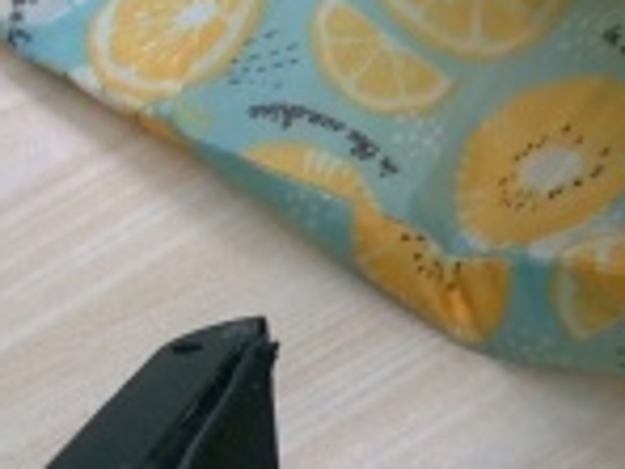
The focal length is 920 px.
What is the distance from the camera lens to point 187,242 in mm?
211

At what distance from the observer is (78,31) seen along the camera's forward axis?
23.9cm

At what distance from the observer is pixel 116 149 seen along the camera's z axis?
22.9 cm

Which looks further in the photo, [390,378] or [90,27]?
[90,27]

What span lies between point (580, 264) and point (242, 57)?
100mm

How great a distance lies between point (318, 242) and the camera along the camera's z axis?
0.201 metres

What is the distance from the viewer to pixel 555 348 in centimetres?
17.0

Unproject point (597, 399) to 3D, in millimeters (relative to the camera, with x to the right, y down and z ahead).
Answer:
(56, 33, 173)

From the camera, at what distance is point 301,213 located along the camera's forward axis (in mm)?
201

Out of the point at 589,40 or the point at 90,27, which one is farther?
the point at 90,27

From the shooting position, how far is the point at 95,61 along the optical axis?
0.232 metres

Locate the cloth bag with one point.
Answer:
(618,120)

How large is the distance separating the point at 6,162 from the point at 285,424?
0.096 meters

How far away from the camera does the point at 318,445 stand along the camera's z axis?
0.591 feet

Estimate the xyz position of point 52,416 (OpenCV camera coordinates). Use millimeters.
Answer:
(-51, 37, 195)

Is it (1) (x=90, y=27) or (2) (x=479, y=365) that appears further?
(1) (x=90, y=27)

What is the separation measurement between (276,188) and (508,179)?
0.050m

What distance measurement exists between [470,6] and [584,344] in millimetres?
82
